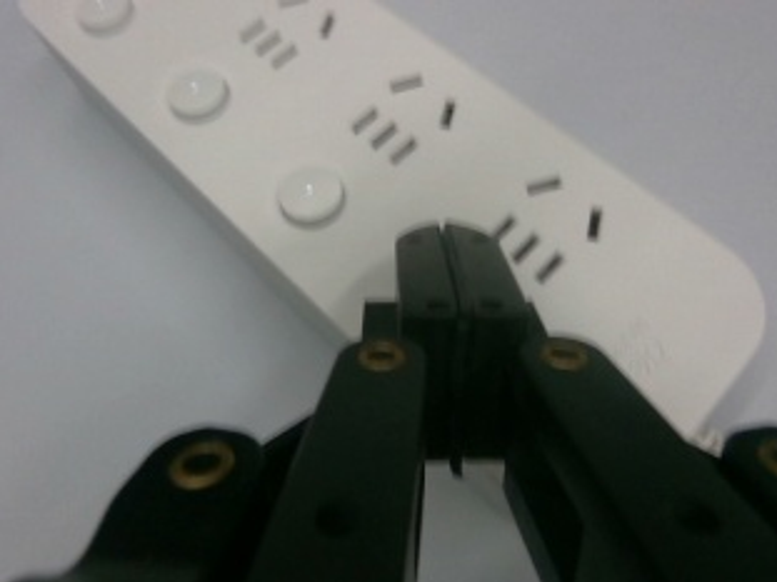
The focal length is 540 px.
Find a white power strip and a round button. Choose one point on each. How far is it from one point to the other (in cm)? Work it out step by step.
White power strip: at (343, 141), depth: about 12.7 cm
Round button: at (311, 193), depth: about 12.1 cm
Offset in the image plane: about 1.5 cm
Depth offset = 12.7 - 12.1 = 0.6 cm
Straight-line distance = sqrt(offset in the image plane^2 + depth offset^2) = sqrt(1.5^2 + 0.6^2) = 1.6 cm
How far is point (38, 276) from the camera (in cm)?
15.2
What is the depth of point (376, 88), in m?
0.132
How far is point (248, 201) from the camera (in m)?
0.123
